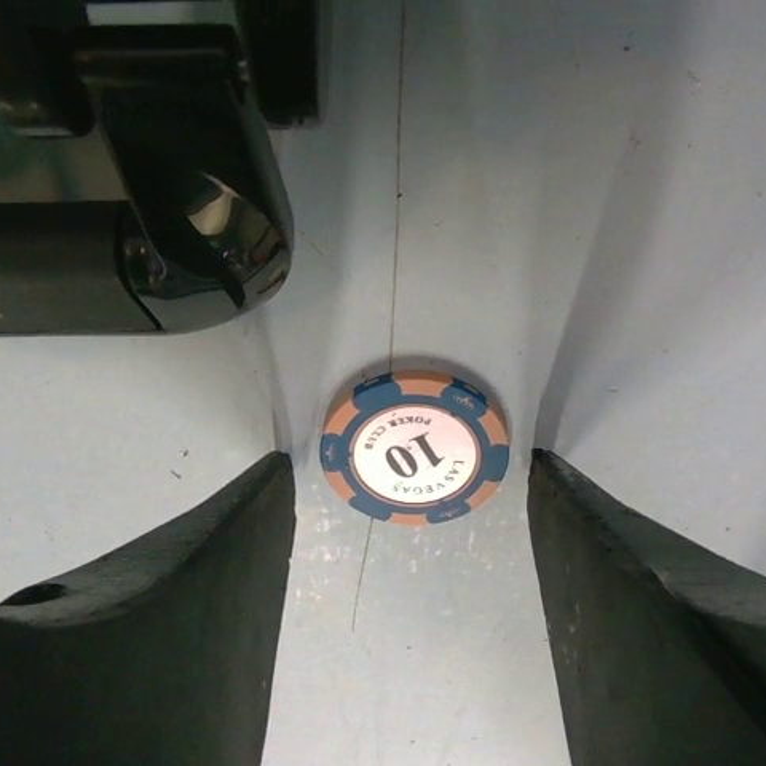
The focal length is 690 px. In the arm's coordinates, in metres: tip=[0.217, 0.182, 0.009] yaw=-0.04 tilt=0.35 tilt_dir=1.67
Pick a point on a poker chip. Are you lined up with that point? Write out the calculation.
Poker chip: at (414, 431)
Going straight down, the gripper lands at: (410, 464)
Gap right in the picture ≈ 0.002 m
Gap up in the picture ≈ 0.009 m
Picture right, in the arm's axes = (cos(yaw), sin(yaw)) = (cos(-0.04), sin(-0.04)) = (0.999, -0.040)
Picture up, in the arm's axes = (-sin(yaw), cos(yaw)) = (0.040, 0.999)
Move = gap right * picture right + gap up * picture up = 0.002 * (0.999, -0.040) + 0.009 * (0.040, 0.999) = (0.002, 0.009) m
Goal = tip + move = (0.217, 0.182) + (0.002, 0.009) = (0.219, 0.191) m
Distance to move = sqrt(0.002^2 + 0.009^2) = 0.009 m
Lined up (within 0.02 m)? 0.009 < 0.02, so yes
